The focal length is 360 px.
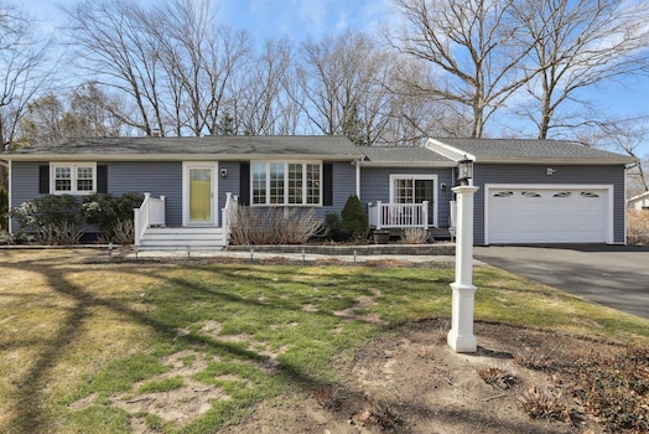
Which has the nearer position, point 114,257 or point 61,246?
point 114,257

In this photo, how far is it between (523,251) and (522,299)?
20.3 feet

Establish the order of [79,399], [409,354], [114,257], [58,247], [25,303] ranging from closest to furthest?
[79,399] < [409,354] < [25,303] < [114,257] < [58,247]

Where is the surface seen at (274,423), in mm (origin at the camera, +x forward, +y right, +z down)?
(2464, -346, 1403)

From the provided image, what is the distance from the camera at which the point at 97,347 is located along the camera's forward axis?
3.58m

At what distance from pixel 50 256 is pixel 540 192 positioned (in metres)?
14.8

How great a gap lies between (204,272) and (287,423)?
4.59 metres

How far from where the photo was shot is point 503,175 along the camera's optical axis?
12.6 meters

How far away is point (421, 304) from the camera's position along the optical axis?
4.98 metres

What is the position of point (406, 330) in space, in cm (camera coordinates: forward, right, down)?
(405, 89, 124)

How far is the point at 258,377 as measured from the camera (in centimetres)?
303

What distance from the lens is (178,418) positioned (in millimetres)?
2501

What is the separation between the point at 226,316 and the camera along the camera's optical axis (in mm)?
4430

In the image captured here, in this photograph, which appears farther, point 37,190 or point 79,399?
point 37,190

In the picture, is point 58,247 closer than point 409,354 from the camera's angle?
No

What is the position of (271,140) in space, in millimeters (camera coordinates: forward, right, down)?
(13704, -2037, -2913)

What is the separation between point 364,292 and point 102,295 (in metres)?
3.91

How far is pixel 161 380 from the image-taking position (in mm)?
3009

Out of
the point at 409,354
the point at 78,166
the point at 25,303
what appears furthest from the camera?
the point at 78,166

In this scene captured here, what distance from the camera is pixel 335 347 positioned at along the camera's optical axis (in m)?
3.57

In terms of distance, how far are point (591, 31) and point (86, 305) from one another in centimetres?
2623

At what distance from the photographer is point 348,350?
354cm

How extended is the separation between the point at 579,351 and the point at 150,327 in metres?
4.41
